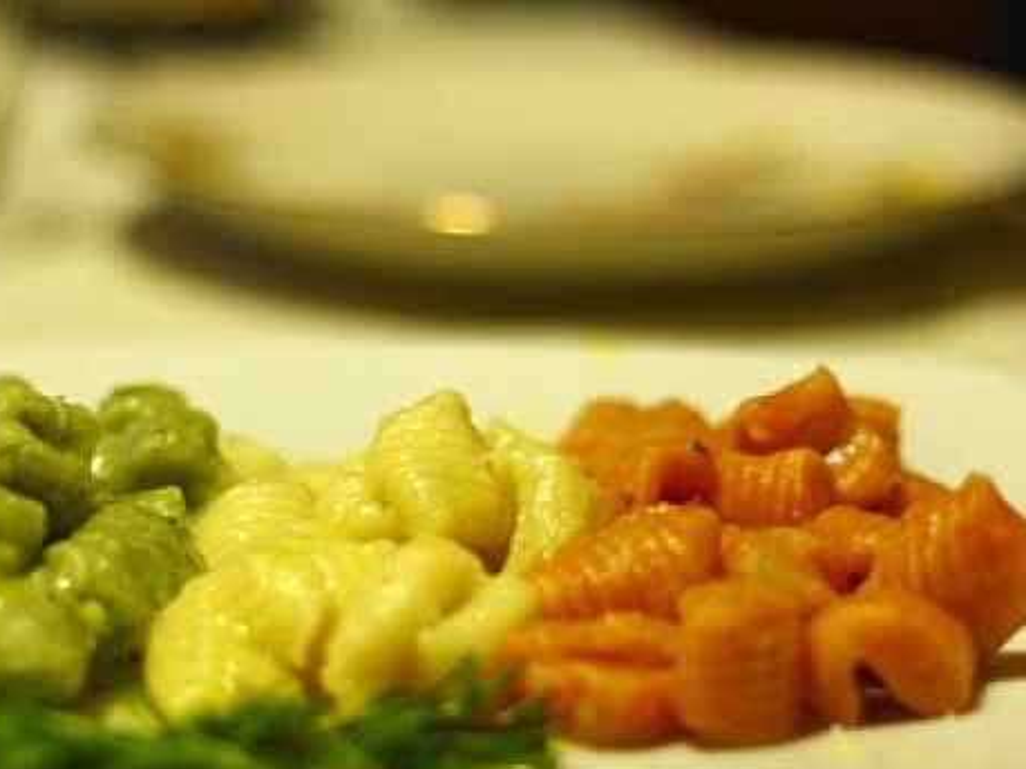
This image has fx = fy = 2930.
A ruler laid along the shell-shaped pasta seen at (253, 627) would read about 4.1cm.
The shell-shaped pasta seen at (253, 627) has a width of 2.3cm.
